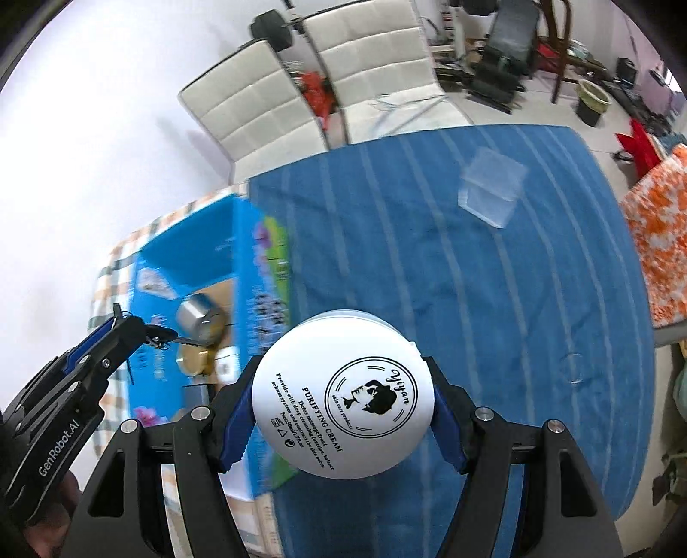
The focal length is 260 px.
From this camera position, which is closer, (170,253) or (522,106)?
(170,253)

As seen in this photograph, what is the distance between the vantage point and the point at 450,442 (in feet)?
0.227

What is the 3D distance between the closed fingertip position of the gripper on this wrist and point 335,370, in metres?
0.047

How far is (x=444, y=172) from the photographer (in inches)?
12.89

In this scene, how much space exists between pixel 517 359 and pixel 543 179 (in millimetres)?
261

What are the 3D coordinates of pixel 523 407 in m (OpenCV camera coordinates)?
(0.209, 0.133, 0.228)

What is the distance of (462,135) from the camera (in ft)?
1.087

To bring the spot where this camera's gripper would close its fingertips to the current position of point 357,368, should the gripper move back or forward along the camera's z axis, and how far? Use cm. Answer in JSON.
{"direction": "back", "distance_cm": 4.6}

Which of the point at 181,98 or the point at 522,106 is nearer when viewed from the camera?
the point at 181,98

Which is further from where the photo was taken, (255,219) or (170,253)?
(170,253)

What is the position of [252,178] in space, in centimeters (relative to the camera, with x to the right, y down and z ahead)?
(-16.6, -21.1, 44.4)

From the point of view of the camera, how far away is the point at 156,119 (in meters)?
0.691

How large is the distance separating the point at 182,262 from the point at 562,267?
0.553 meters

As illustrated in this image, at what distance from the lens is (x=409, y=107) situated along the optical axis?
75.7 cm

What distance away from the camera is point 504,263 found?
0.276 meters

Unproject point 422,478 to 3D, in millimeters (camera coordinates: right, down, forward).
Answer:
(96, 222, 243)

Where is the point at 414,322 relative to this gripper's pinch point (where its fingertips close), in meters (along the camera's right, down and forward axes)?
(0.083, 0.000, 0.167)

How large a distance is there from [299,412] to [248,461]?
177 millimetres

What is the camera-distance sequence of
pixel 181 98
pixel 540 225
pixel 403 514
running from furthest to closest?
pixel 181 98 → pixel 540 225 → pixel 403 514

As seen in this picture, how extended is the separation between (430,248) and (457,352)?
0.423ft

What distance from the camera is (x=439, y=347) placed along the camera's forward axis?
0.917 feet

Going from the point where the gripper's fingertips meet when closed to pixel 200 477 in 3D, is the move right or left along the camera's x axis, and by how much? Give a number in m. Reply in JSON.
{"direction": "left", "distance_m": 0.035}

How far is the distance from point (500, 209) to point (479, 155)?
73mm

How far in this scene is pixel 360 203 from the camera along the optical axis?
355 mm

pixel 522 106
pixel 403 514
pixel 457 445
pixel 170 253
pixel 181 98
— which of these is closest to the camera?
pixel 457 445

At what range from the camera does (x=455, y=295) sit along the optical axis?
288mm

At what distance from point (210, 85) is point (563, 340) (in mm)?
1173
